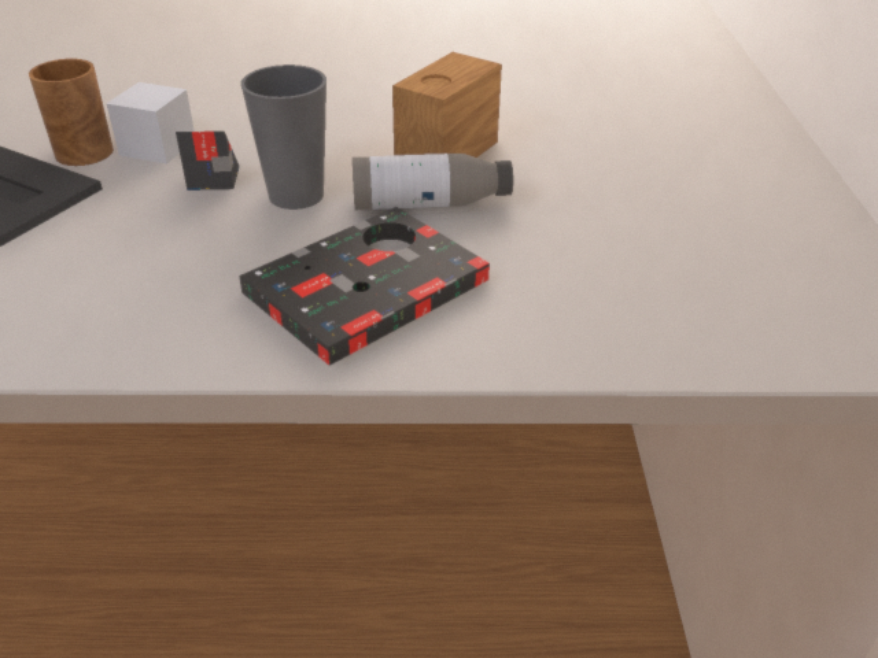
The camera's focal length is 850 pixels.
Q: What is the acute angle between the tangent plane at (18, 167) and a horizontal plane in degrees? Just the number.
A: 0
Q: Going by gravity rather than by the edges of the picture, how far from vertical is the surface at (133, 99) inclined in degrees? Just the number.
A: 90
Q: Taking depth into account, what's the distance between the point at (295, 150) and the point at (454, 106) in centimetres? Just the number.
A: 14.8
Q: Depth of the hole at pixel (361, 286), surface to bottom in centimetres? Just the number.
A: 0.7
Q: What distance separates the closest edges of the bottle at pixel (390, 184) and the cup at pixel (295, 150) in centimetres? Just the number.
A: 2.4
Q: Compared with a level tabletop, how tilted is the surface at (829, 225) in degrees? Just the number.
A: 0
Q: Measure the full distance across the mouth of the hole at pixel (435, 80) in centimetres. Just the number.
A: 2.7
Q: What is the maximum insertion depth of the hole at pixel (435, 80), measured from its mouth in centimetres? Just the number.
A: 0.3
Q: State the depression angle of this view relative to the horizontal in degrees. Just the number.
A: 39
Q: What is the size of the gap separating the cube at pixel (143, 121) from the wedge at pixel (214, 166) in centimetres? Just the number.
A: 2.8
